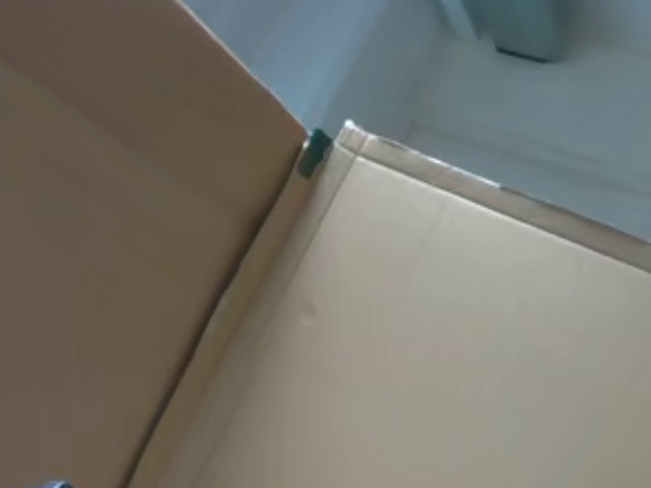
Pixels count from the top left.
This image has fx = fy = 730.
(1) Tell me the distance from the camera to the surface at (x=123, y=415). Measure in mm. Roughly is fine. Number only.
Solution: 826
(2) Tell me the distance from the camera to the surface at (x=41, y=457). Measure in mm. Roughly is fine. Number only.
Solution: 752
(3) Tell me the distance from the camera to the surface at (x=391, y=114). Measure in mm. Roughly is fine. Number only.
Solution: 2838
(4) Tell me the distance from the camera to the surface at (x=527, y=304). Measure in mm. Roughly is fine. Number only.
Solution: 818
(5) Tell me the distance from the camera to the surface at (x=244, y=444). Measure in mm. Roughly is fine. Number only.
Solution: 905
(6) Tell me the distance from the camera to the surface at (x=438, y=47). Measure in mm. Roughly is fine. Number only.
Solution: 2922
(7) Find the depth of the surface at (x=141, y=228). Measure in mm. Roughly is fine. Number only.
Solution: 781
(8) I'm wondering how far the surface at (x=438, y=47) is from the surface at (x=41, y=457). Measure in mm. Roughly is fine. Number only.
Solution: 2499
